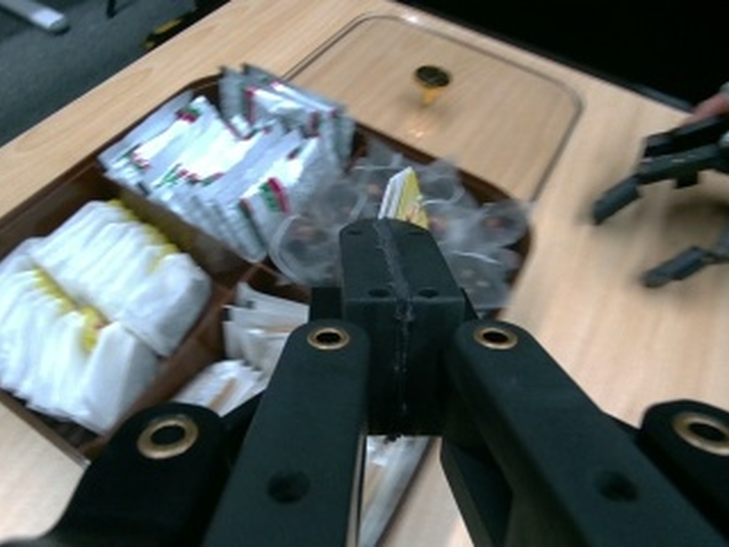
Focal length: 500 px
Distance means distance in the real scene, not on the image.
What's the length of the vector from the point at (69, 156) to the point at (206, 151)? A rough figure will do. Answer: Approx. 14 centimetres.
need distance the point at (324, 420) to the point at (210, 60)
A rough figure will do. Answer: Approx. 47 centimetres.
For the log: distance between the point at (105, 242) and the point at (160, 160)? A rough figure will do. Answer: Approx. 6 centimetres.
Depth estimate for the point at (105, 242), please. A rough figure will do. Answer: Approx. 28 centimetres.
What's the depth of the point at (160, 160) in this frame? A rough figure will do. Answer: Approx. 30 centimetres.
Which one is less deep in the scene, the point at (210, 60) or the point at (295, 251)? Answer: The point at (295, 251).
By what amount is the point at (69, 156) deeper than the point at (206, 151)? A rough figure will do. Answer: Approx. 6 centimetres.
